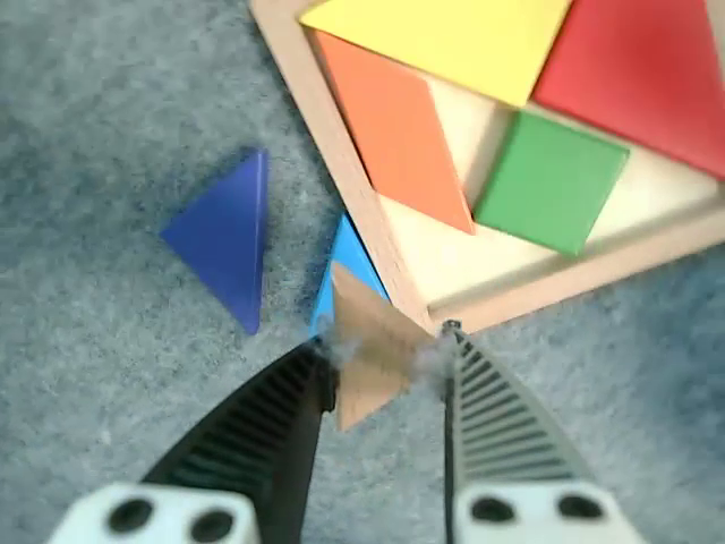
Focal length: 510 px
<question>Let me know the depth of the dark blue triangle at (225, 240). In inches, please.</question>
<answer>6.6</answer>
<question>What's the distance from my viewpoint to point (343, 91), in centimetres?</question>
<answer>14.9</answer>
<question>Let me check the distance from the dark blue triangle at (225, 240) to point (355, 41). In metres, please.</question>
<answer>0.073</answer>
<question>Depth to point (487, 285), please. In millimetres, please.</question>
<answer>173</answer>
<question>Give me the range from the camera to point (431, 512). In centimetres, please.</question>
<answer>20.9</answer>
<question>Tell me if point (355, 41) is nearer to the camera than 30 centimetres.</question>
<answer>yes</answer>
